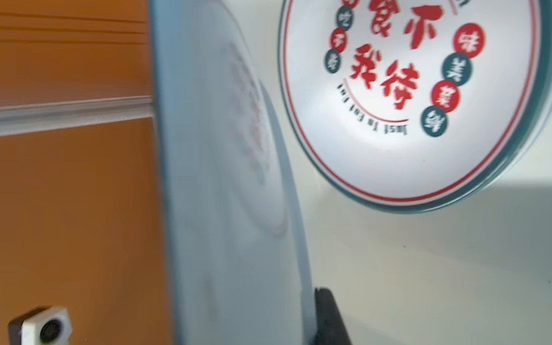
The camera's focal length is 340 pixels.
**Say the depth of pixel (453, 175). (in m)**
0.195 m from the camera.

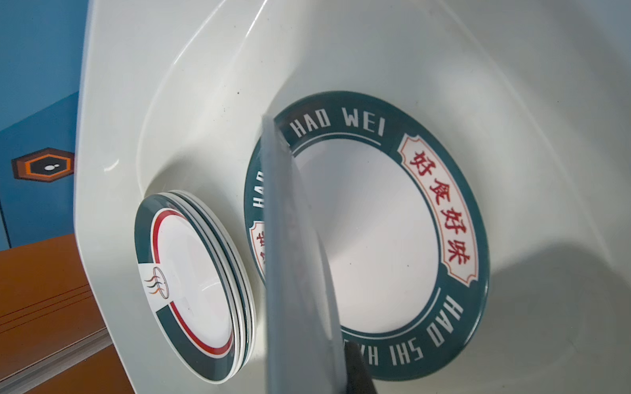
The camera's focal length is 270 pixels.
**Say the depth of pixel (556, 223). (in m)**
0.113 m from the camera.

